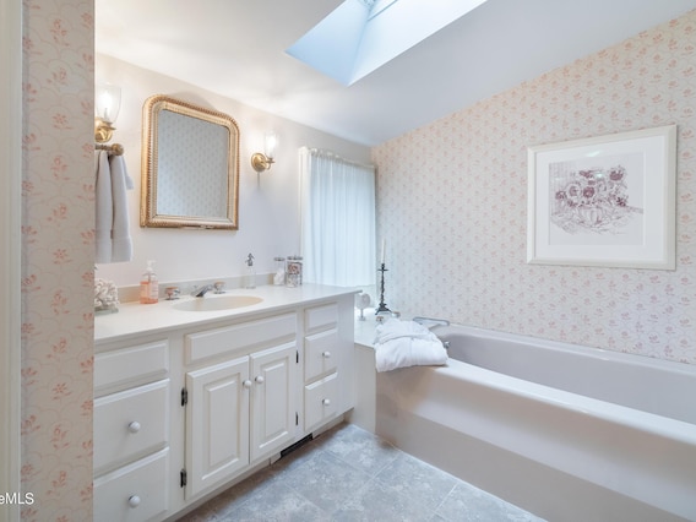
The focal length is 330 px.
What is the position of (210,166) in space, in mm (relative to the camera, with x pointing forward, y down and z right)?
(1890, -560, -817)

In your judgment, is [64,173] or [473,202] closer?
[64,173]

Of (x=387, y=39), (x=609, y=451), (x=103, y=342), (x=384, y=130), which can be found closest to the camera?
(x=103, y=342)

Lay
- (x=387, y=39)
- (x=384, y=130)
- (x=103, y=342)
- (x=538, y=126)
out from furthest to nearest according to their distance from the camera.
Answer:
(x=384, y=130)
(x=538, y=126)
(x=387, y=39)
(x=103, y=342)

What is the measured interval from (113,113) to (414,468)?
226 cm

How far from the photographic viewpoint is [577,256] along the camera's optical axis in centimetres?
218

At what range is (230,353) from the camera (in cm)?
141

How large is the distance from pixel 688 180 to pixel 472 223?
3.76 ft

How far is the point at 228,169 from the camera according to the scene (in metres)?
1.97

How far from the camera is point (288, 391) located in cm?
167

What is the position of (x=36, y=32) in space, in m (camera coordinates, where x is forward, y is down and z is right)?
(0.63, -0.46, -0.63)

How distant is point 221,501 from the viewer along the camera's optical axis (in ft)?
4.74

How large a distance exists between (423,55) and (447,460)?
224 cm

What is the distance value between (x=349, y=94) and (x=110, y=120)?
1407mm

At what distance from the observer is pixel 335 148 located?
8.89 feet

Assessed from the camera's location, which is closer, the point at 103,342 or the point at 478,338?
the point at 103,342

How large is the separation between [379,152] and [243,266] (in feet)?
5.68

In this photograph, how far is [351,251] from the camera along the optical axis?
9.14ft

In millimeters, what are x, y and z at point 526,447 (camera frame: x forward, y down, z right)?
(1500, 839, 796)

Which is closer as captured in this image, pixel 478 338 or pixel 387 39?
pixel 387 39

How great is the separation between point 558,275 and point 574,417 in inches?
43.5

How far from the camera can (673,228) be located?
1897 millimetres

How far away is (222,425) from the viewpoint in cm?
138
